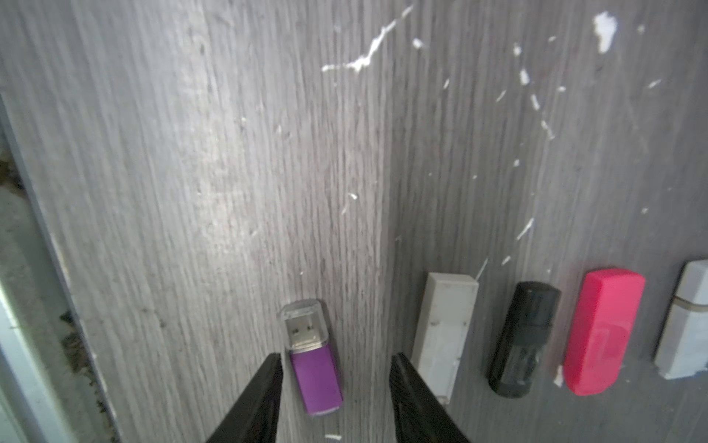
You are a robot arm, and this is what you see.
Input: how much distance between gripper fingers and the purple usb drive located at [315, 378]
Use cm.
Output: Approximately 1.3 cm.
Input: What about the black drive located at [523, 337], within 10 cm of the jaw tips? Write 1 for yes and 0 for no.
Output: 1
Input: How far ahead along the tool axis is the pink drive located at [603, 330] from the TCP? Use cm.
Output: Approximately 1.2 cm.
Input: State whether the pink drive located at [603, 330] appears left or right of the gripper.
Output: Right.
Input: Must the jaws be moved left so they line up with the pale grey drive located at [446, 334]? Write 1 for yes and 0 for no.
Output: 0
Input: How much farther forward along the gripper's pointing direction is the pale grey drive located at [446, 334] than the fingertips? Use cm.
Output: Approximately 0.9 cm.
